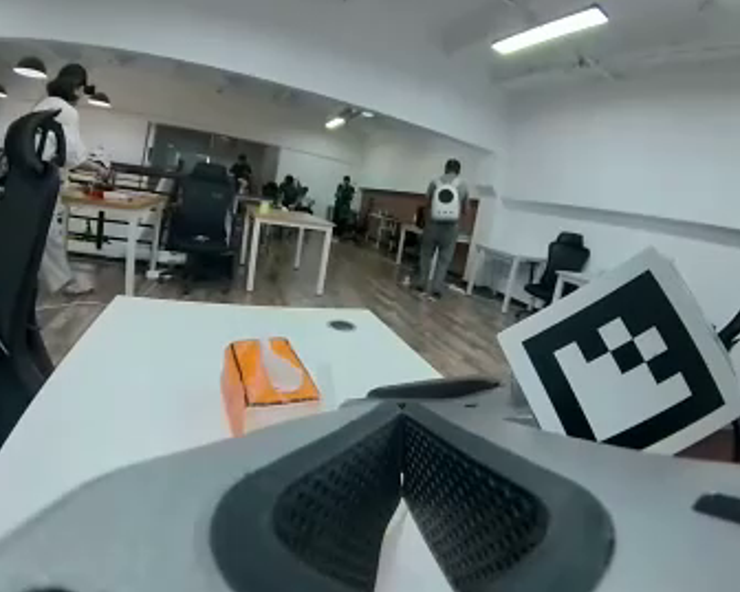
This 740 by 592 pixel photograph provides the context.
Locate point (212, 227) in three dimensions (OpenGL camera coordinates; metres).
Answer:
(-1.450, 0.592, -2.875)

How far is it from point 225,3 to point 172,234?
2.44 meters

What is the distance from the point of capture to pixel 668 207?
2467mm

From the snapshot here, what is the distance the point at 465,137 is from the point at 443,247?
162.5 centimetres

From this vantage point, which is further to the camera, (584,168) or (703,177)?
(584,168)

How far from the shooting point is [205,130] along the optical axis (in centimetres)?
485.7

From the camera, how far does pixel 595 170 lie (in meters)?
3.16

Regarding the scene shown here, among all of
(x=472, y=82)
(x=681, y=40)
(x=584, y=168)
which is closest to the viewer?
(x=681, y=40)

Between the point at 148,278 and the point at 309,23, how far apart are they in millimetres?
3115

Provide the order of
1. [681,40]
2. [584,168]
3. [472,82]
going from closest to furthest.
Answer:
[681,40]
[584,168]
[472,82]

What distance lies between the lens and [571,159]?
3.43m

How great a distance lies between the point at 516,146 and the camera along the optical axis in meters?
4.20

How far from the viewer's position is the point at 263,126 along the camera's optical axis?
510.4 centimetres

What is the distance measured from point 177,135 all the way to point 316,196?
264.2cm

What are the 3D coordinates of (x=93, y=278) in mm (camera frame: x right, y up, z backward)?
(-2431, 74, -2511)

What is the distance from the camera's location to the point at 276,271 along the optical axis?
12.682 ft

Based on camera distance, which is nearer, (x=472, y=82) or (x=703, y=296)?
(x=703, y=296)

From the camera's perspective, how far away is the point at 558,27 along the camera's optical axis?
6.386 feet

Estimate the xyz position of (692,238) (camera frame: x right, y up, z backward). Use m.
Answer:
(3.050, 0.431, -2.315)

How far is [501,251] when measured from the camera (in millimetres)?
4033

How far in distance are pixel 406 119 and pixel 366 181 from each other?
2.37m

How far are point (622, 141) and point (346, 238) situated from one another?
455.3 cm

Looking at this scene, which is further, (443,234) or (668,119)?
(443,234)
